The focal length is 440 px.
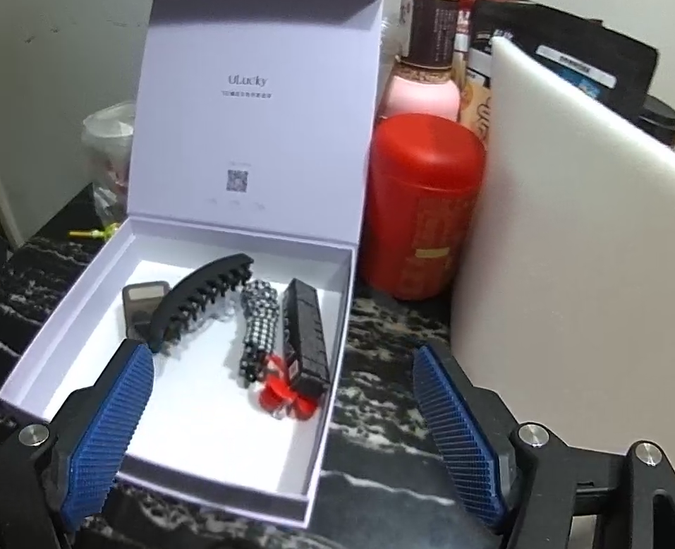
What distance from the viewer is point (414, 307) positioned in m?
0.413

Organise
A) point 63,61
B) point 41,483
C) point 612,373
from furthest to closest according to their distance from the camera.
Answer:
point 63,61
point 612,373
point 41,483

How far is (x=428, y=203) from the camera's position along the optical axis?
0.336m

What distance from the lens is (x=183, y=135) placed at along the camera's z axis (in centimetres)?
36.3

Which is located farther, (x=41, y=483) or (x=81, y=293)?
(x=81, y=293)

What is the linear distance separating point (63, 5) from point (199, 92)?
0.404 meters

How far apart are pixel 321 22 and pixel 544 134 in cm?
22.3

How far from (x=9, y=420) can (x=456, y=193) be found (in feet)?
1.348

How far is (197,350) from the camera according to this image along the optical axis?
34.8cm

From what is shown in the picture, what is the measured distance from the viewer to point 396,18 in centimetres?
34.1

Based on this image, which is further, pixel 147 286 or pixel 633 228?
pixel 147 286

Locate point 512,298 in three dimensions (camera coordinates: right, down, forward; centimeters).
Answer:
(11.4, 1.7, 26.7)

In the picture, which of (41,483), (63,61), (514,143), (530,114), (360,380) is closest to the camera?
(41,483)

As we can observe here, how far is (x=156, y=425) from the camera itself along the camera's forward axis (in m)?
0.294

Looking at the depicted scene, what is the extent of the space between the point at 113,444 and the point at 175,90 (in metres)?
0.354

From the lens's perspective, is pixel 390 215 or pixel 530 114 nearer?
pixel 530 114

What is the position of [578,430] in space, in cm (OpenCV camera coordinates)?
(13.9, 9.1, 21.0)

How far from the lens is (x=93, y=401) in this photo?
0.083 m

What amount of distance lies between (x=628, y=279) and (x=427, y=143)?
0.660 feet

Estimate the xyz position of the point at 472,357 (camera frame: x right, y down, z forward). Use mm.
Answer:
(105, 65, 322)

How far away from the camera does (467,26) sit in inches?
15.81

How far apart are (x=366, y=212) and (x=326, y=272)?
0.066 metres

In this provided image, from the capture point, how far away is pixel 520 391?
10.22 inches
